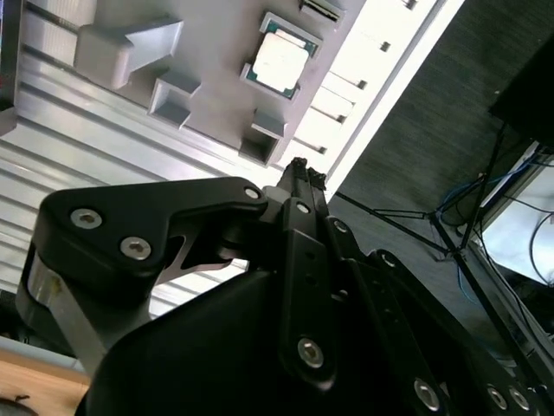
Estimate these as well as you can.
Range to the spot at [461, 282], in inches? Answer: about 62.8 inches
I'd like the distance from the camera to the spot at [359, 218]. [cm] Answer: about 144.9 centimeters
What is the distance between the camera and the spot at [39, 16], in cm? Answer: about 32.2 centimeters
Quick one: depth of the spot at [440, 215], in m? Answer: about 1.257 meters
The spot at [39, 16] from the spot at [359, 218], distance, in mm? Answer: about 1288 millimeters
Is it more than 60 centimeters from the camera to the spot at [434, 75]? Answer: yes
